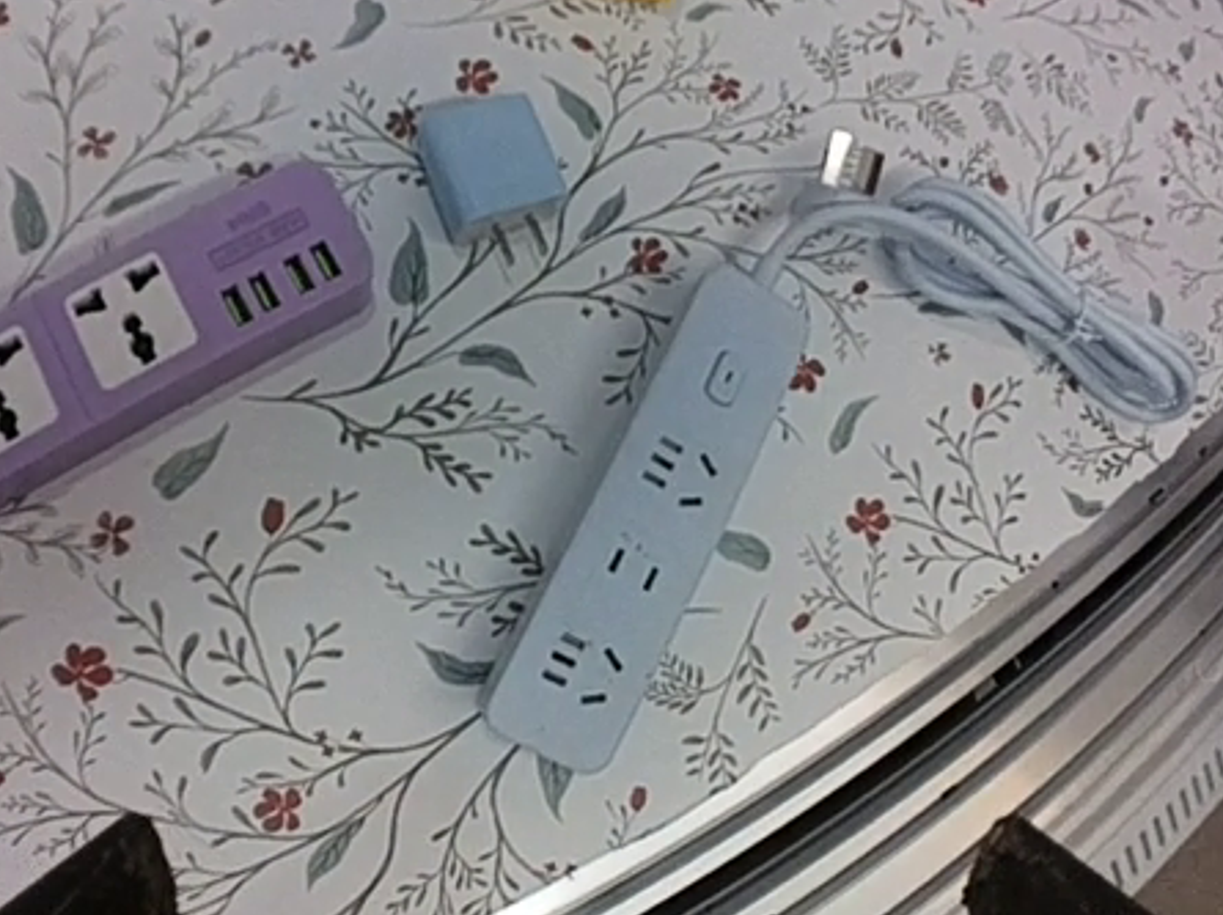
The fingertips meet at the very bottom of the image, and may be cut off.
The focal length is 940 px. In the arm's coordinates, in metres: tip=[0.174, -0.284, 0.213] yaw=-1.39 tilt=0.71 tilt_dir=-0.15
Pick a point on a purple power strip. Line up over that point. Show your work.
Purple power strip: pixel (262, 267)
Spot straight below the gripper: (396, 708)
Error right in the picture ≈ -0.050 m
Error up in the picture ≈ 0.134 m
Picture right, in the arm's axes = (cos(yaw), sin(yaw)) = (cos(-1.39), sin(-1.39)) = (0.180, -0.984)
Picture up, in the arm's axes = (-sin(yaw), cos(yaw)) = (0.984, 0.180)
Move = error right × picture right + error up × picture up = -0.050 × (0.180, -0.984) + 0.134 × (0.984, 0.180) = (0.123, 0.073) m
Target = tip + move = (0.174, -0.284) + (0.123, 0.073) = (0.297, -0.211) m
Distance to move = √(0.123² + 0.073²) = 0.143 m
Lined up already (within 0.02 m)? 0.143 ≥ 0.02, so no
